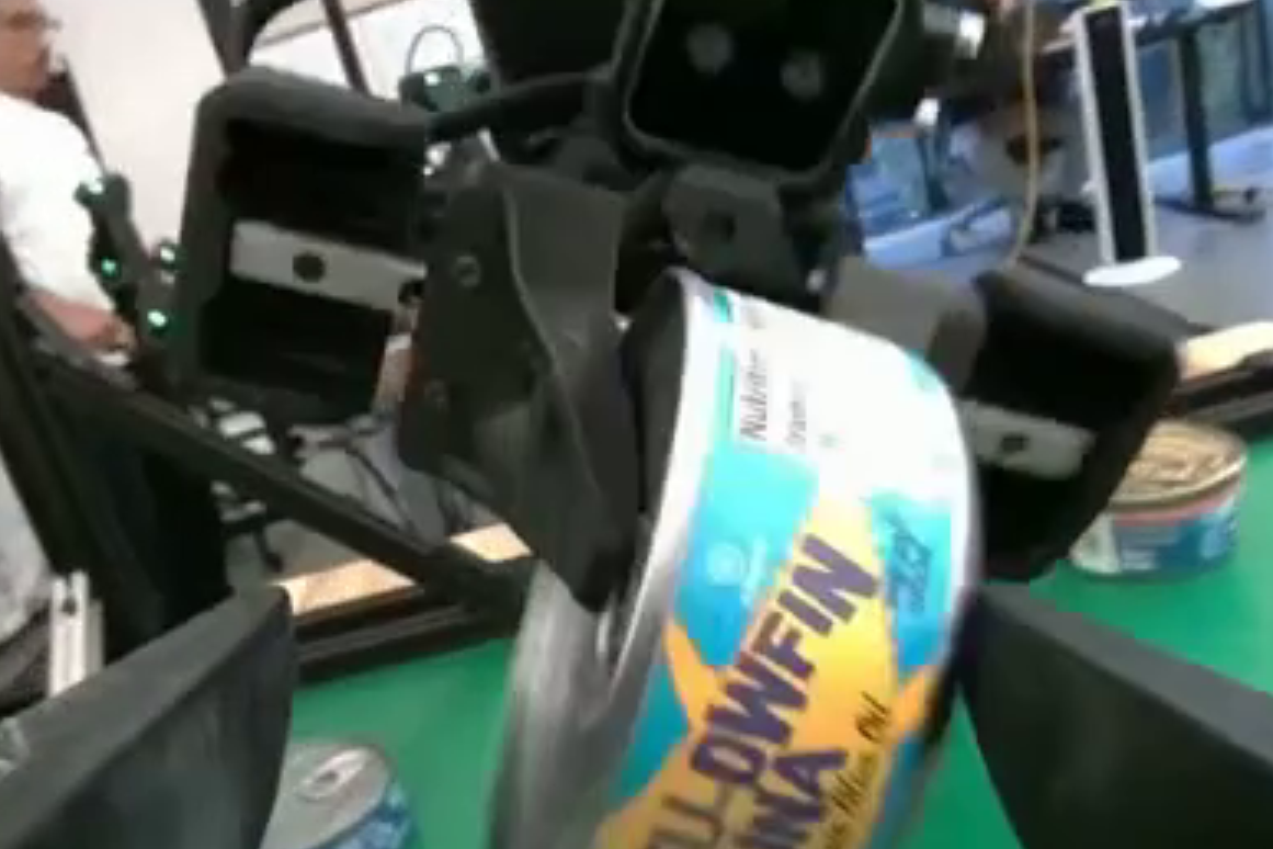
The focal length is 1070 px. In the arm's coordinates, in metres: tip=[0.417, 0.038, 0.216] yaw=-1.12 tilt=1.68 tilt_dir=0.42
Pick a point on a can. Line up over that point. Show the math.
Can: at (771, 649)
Going straight down, the gripper lands at: (653, 641)
Gap right in the picture ≈ 0.010 m
Gap up in the picture ≈ -0.011 m
Picture right, in the arm's axes = (cos(yaw), sin(yaw)) = (cos(-1.12), sin(-1.12)) = (0.436, -0.900)
Picture up, in the arm's axes = (-sin(yaw), cos(yaw)) = (0.900, 0.436)
Move = gap right · picture right + gap up · picture up = 0.010 · (0.436, -0.900) + (-0.011) · (0.900, 0.436) = (-0.006, -0.014) m
Target = tip + move = (0.417, 0.038) + (-0.006, -0.014) = (0.411, 0.024) m
Length of the move = √((-0.006)² + (-0.014)²) = 0.015 m
Lined up to begin with (within 0.02 m)? 0.015 < 0.02, so yes
